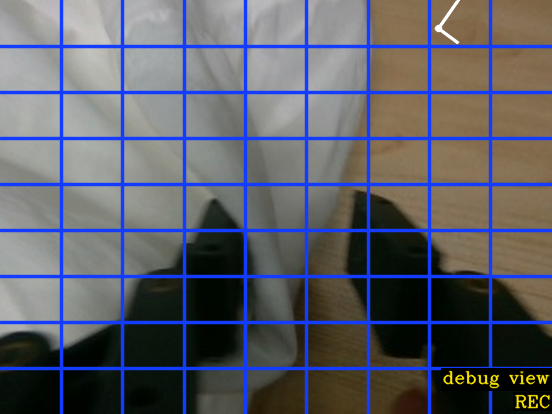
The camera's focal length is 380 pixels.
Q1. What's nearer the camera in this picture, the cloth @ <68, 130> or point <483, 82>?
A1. the cloth @ <68, 130>

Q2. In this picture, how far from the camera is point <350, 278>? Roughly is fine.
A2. around 99 mm

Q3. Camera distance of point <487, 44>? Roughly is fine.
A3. around 176 mm

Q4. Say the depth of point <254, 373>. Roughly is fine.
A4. around 91 mm

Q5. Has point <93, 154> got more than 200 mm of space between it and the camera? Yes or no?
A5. no

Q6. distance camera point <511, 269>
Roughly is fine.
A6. around 136 mm

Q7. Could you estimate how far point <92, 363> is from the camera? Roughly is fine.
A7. around 64 mm

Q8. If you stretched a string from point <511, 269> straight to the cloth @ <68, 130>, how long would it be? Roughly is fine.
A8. around 171 mm

